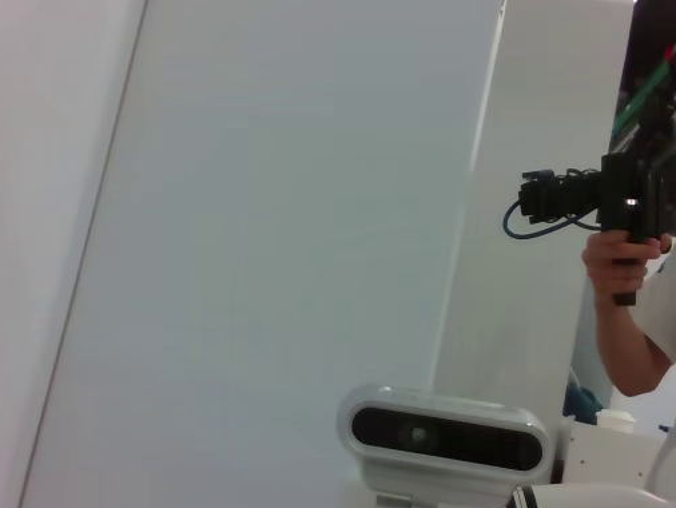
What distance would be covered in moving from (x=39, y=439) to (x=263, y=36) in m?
0.486

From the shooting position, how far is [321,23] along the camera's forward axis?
2.920 ft

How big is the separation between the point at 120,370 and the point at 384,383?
274 mm

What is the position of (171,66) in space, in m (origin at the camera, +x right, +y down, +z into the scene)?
(-0.180, -0.203, 0.888)

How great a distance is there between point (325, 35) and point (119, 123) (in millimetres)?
240

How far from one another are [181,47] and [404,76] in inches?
9.57

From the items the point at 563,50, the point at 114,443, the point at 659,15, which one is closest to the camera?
the point at 114,443

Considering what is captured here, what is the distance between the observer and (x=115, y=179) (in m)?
0.870

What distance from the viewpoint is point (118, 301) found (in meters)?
0.852

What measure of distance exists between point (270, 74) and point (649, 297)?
0.629m

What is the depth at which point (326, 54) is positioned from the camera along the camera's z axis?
88.5 cm

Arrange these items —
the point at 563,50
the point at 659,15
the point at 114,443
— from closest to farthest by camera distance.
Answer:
the point at 114,443 → the point at 563,50 → the point at 659,15

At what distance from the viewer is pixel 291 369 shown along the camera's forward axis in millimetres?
839

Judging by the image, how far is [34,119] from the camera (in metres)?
0.717

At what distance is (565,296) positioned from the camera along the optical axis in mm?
1880

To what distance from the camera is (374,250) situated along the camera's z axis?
0.854 metres

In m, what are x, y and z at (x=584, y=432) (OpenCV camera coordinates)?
(0.533, 0.387, 1.770)

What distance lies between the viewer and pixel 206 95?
34.75 inches

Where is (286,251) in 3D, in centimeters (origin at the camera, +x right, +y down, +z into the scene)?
(-5.4, -0.2, 85.6)

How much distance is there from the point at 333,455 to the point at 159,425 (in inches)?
7.15

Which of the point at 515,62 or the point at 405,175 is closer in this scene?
the point at 405,175

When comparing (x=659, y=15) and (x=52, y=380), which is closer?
(x=52, y=380)
